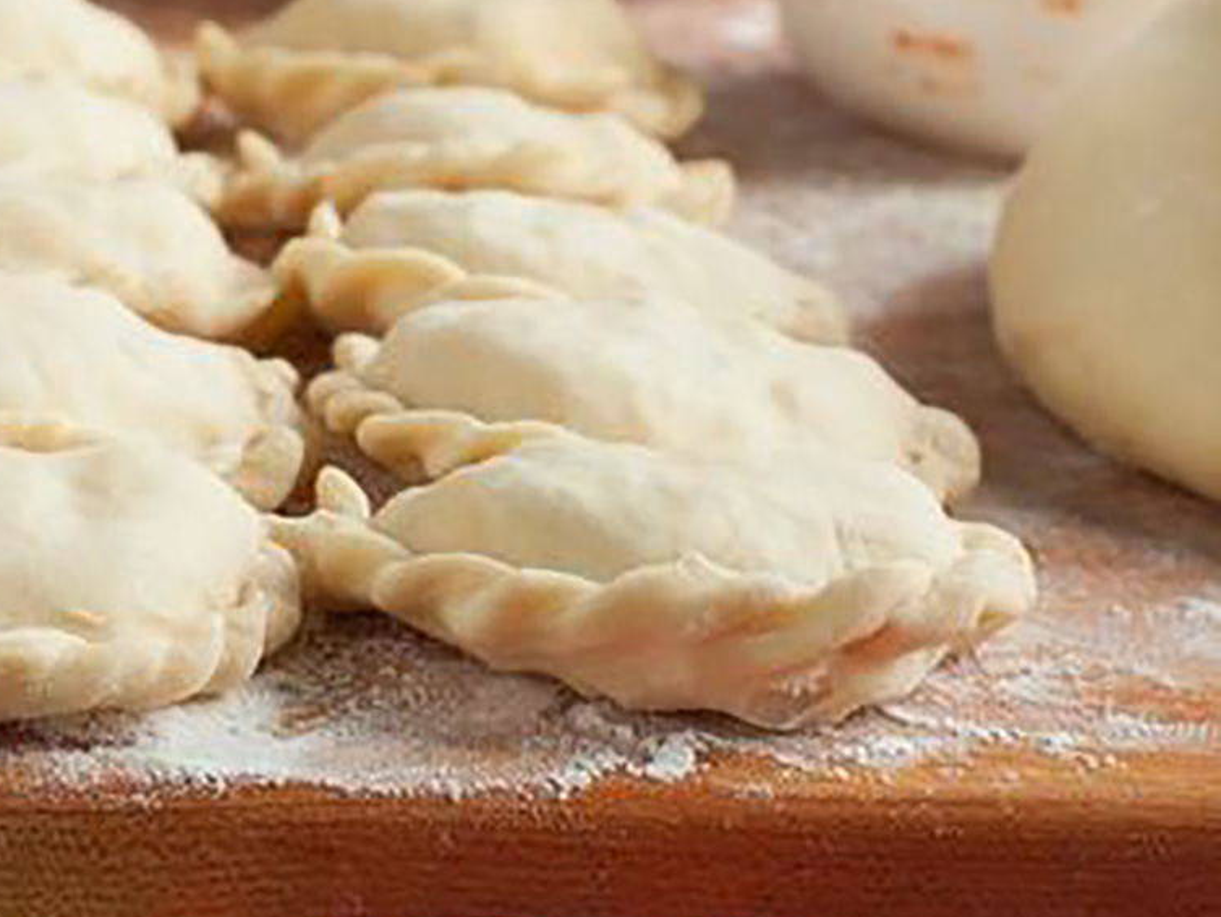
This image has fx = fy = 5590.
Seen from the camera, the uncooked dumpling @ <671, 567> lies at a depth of 72 cm.
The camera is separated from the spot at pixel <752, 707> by 73 cm.
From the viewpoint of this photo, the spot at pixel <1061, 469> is 82 cm away.
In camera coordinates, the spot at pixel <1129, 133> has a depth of 83 cm.
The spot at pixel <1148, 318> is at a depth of 82 cm.
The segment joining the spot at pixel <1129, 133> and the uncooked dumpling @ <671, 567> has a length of 15 cm.
